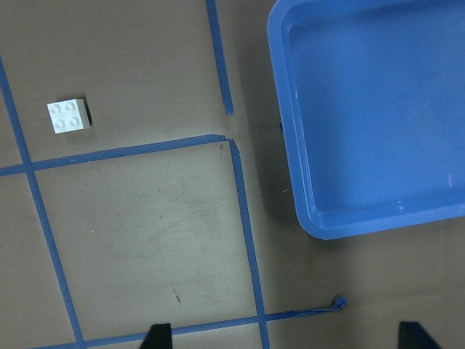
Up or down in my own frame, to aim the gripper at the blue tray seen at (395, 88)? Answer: Up
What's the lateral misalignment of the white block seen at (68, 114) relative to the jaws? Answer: Left: 22.0 centimeters
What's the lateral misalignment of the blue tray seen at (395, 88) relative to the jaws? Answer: Right: 14.0 centimeters
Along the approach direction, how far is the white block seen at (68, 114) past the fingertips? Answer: Around 25.4 centimeters
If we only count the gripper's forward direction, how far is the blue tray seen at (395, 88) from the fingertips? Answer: Around 27.6 centimeters
